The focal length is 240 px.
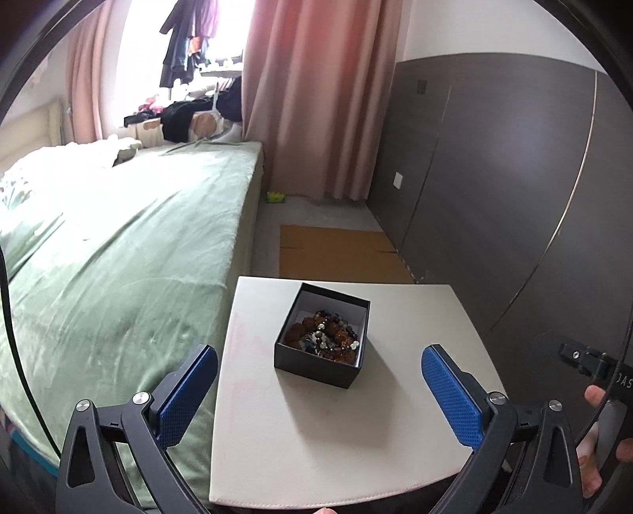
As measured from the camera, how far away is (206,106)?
50.50 inches

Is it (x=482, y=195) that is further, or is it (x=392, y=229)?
(x=392, y=229)

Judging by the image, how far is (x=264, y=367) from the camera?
29.8 cm

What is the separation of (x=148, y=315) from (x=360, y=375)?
1.113ft

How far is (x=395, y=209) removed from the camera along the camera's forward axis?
1.385 metres

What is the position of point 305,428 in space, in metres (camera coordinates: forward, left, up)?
(0.244, 0.016, -0.179)

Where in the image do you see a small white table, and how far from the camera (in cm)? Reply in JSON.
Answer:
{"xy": [396, 427], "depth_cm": 25.2}

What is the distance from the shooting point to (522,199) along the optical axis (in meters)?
0.534

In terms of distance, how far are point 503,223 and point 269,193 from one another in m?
1.469

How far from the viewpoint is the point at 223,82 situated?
3.976 feet

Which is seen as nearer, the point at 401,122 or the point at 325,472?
the point at 325,472

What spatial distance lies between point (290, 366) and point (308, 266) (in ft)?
2.972

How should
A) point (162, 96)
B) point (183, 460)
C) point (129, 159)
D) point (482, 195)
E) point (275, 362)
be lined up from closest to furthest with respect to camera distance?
1. point (183, 460)
2. point (275, 362)
3. point (482, 195)
4. point (129, 159)
5. point (162, 96)

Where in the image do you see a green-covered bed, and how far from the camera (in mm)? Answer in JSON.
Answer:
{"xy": [119, 257], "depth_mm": 410}

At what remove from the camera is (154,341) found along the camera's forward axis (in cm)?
28.9

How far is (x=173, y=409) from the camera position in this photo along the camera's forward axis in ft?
0.202

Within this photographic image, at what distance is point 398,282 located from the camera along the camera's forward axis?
46.13 inches

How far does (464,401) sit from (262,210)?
5.377ft

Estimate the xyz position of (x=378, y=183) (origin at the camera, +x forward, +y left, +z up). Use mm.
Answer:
(1618, -420, 645)
